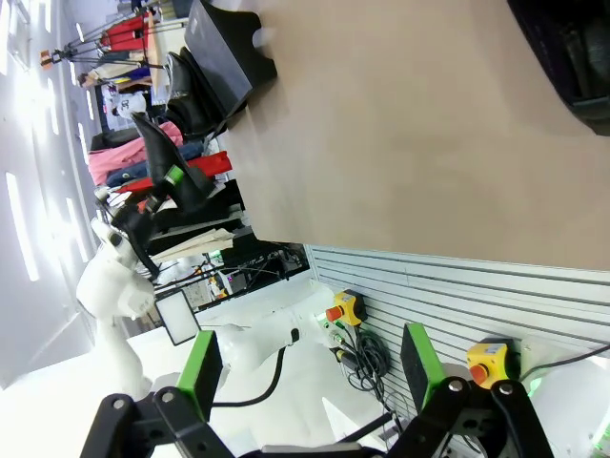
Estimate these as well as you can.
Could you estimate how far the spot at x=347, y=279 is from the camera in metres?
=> 0.99
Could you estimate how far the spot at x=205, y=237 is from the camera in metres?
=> 2.14
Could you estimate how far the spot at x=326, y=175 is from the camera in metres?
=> 0.62
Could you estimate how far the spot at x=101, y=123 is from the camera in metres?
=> 5.47
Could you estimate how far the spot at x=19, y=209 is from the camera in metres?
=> 2.64
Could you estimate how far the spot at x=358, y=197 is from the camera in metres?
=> 0.55
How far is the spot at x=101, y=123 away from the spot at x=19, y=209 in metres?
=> 3.50
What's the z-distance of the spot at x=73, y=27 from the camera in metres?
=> 4.95
